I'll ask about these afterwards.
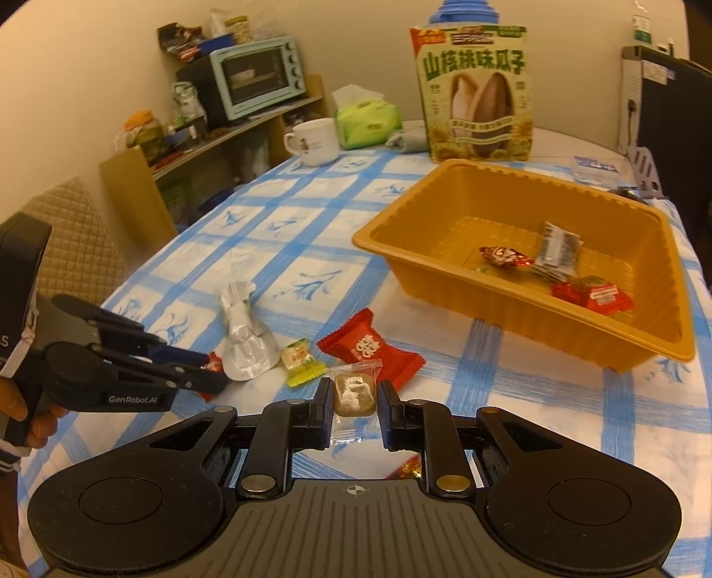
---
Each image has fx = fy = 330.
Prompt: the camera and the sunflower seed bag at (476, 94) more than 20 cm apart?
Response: Yes.

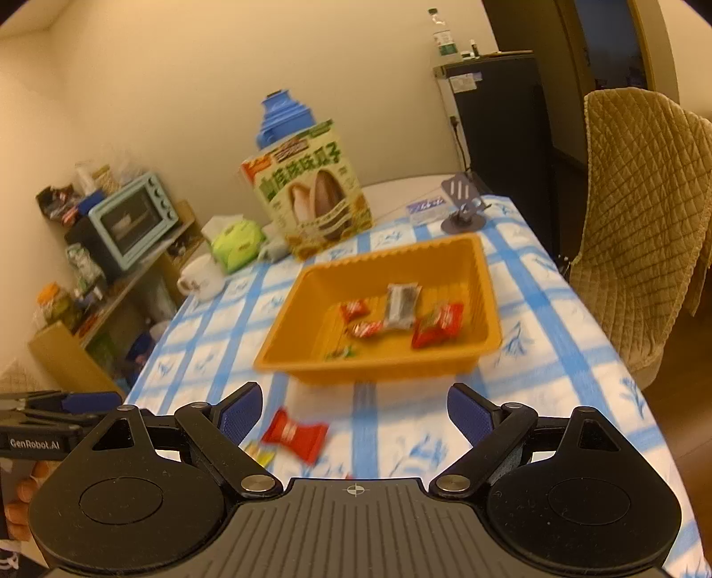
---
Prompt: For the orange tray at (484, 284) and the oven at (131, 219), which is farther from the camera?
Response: oven

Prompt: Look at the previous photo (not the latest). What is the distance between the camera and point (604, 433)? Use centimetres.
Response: 16.9

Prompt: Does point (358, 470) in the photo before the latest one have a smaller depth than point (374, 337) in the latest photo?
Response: Yes.

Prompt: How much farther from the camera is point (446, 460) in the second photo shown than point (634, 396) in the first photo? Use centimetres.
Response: 10.1

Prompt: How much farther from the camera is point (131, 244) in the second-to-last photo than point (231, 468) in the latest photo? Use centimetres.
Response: 101.0

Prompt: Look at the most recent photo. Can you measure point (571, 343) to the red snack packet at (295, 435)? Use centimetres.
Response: 32.2

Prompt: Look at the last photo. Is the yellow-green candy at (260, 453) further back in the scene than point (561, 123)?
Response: No.

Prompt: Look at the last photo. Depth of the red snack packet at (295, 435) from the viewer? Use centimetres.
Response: 33.2

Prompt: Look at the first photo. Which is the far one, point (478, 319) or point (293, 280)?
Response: point (293, 280)

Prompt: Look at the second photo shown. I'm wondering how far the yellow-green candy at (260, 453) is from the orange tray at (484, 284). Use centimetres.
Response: 31.7

